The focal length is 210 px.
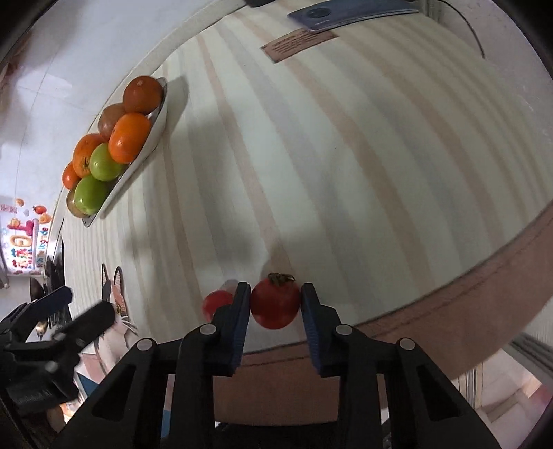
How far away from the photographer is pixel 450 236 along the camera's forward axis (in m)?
0.097

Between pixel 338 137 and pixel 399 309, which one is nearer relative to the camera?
pixel 399 309

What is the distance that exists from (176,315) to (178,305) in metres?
0.012

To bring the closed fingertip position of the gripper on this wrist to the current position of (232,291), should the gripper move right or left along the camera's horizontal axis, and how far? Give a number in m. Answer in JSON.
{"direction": "left", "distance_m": 0.033}

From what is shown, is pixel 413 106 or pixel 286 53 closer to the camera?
pixel 413 106

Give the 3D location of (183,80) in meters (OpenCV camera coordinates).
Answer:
(-0.129, -0.216, 0.220)

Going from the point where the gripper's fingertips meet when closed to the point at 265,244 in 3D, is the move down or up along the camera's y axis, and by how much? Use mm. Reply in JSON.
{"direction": "up", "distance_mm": 30}

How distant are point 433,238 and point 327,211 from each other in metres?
0.070

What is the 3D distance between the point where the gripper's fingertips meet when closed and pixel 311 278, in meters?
0.024

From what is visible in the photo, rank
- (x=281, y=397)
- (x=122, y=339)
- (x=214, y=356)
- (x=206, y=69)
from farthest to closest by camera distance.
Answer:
(x=122, y=339) → (x=206, y=69) → (x=281, y=397) → (x=214, y=356)

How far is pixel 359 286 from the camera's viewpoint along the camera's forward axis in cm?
11.8

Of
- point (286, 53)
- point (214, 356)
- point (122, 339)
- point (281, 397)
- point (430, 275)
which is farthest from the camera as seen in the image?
point (122, 339)

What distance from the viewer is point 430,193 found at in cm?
10.4

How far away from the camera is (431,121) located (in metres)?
0.104

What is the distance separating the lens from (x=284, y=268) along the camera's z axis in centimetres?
13.8

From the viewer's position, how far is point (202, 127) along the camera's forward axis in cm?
18.5

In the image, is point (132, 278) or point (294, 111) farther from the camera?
point (132, 278)

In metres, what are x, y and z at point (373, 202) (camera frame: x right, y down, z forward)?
(0.059, -0.019, 0.119)

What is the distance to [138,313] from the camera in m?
0.203

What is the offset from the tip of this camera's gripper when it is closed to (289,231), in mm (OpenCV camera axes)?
(8, -38, 10)

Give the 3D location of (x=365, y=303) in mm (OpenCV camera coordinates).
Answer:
(54, 41, 115)

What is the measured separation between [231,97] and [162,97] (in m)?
0.105

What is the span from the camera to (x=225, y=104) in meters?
0.176

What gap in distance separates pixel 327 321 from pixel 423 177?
4.08 inches

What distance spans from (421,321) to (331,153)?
123 mm

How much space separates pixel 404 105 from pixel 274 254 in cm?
14.4

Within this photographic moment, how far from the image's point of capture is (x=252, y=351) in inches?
5.53
